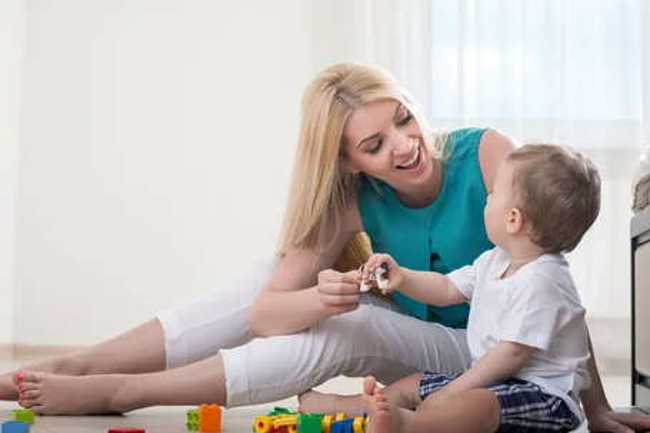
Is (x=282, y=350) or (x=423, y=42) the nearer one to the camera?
(x=282, y=350)

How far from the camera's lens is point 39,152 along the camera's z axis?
4.35 metres

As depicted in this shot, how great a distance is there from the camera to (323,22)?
410 cm

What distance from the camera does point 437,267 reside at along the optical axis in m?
1.84

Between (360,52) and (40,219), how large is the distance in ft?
4.92

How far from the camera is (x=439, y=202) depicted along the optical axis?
183cm

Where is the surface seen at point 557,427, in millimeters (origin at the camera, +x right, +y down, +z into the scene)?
(328, 297, 1473)

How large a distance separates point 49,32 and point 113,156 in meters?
0.60

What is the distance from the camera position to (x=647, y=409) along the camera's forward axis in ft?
6.16

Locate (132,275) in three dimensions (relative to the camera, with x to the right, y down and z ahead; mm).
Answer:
(-786, 239, 4265)

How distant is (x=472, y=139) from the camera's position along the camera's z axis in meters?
1.85

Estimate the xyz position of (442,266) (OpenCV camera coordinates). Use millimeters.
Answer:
(206, 88, 1839)

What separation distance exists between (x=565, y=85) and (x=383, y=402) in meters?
2.86

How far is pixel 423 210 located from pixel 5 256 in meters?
2.82

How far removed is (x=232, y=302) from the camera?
1932 mm

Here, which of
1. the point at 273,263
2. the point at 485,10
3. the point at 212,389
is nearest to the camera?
the point at 212,389

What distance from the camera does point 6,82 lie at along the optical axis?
422 centimetres

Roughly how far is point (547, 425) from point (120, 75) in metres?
3.21

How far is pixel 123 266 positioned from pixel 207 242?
36cm

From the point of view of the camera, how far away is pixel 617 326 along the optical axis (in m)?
3.81

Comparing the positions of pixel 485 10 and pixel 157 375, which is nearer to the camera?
pixel 157 375

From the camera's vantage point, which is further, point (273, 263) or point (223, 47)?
point (223, 47)

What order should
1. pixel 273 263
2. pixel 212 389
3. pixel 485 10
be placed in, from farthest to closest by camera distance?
pixel 485 10 > pixel 273 263 > pixel 212 389
